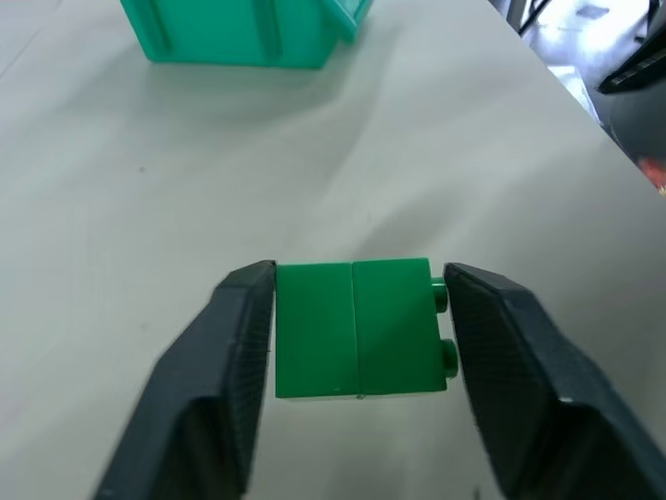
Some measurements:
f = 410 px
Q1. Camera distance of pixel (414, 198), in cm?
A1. Somewhere near 20.0 cm.

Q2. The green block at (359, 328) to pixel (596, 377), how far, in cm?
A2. Roughly 4.8 cm.

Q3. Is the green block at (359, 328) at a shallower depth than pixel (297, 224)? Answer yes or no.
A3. Yes.

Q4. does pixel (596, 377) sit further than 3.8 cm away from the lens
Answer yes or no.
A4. Yes.

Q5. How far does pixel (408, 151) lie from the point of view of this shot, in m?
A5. 0.224 m.

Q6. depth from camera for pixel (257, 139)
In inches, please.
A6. Estimated at 9.8 in.

